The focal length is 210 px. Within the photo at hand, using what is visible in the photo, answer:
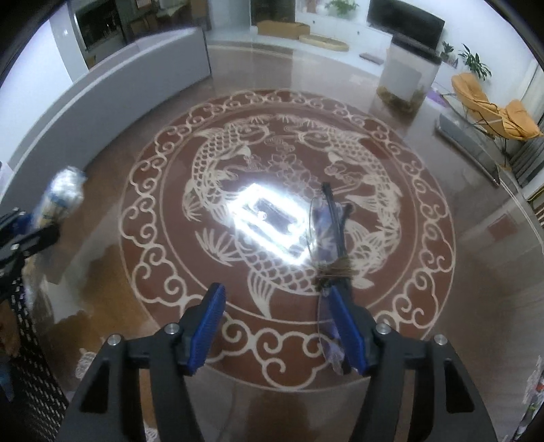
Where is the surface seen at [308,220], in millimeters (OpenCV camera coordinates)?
(26, -9, 155)

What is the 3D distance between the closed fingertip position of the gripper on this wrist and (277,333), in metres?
0.03

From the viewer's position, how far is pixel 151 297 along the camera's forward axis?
0.13 metres

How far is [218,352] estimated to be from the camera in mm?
116

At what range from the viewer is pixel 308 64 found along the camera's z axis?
302 millimetres

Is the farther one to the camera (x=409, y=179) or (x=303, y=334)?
(x=409, y=179)

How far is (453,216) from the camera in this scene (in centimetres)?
16.2

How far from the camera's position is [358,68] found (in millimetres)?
313

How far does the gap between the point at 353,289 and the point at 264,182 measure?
10.8 cm

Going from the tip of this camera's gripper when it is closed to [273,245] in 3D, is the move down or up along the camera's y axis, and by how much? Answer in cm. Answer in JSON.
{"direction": "up", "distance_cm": 2.7}

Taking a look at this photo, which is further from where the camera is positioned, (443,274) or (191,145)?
(191,145)

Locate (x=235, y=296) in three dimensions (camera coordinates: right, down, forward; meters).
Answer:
(-0.025, 0.042, 0.132)

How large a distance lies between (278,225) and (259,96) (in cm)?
19.4

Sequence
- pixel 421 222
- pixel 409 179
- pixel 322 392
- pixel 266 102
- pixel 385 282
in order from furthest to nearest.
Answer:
pixel 266 102 → pixel 409 179 → pixel 421 222 → pixel 385 282 → pixel 322 392

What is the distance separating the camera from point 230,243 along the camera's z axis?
0.483ft

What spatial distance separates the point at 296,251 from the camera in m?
0.14

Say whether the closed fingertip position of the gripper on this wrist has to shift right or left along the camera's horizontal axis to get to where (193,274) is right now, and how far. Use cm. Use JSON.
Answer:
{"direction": "left", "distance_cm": 5.7}

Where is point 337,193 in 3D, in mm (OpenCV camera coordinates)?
(52, -32, 166)

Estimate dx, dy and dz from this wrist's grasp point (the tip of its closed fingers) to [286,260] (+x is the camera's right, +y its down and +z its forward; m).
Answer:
(0.007, -0.018, 0.013)

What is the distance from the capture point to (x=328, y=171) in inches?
6.95

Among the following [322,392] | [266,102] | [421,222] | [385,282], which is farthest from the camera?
[266,102]

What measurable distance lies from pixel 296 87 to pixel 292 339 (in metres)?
0.32

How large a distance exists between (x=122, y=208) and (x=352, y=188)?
0.21 metres

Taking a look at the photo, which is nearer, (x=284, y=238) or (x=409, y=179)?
(x=284, y=238)

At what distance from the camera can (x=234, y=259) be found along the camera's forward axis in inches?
5.60

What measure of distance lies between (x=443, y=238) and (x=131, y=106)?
0.43m

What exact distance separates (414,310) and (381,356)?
92 mm
